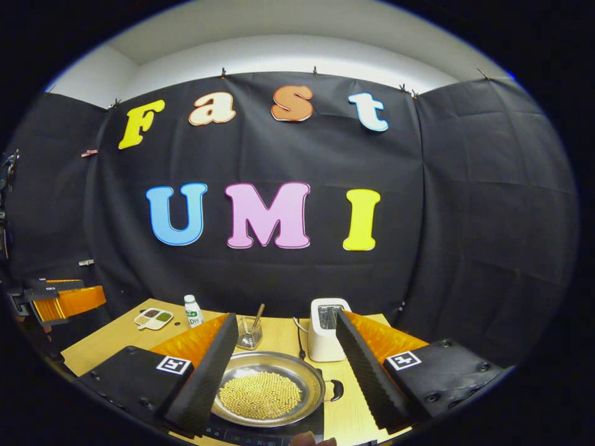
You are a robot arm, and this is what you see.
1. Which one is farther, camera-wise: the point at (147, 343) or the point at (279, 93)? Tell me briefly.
The point at (279, 93), by depth.
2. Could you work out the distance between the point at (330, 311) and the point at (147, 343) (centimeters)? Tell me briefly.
About 69.7 cm, straight-line.
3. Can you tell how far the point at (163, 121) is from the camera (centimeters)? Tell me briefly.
Roughly 75.8 cm.
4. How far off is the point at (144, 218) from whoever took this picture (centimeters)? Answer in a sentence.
The depth is 78.0 cm.
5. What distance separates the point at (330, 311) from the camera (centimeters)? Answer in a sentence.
The point at (330, 311) sits about 56.7 cm away.
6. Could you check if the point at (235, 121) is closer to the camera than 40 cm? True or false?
False.
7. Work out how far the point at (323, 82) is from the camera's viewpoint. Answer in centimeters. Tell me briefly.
About 89.4 cm.
